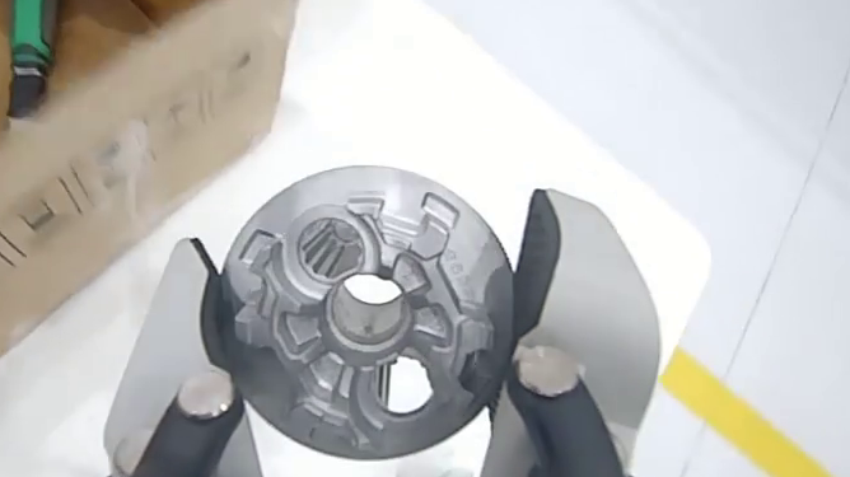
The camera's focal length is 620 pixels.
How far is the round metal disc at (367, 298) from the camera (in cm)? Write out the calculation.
Actual size ≈ 5.2 cm
Opposite edges: (367, 167), (367, 458)
Apparent size = 458 - 167 = 291 px
Distance from the camera = focal length * actual size / apparent size = 620 * 5.2 / 291 = 11.1 cm
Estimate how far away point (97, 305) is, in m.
0.381
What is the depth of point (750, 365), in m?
1.294
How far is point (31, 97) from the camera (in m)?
0.390
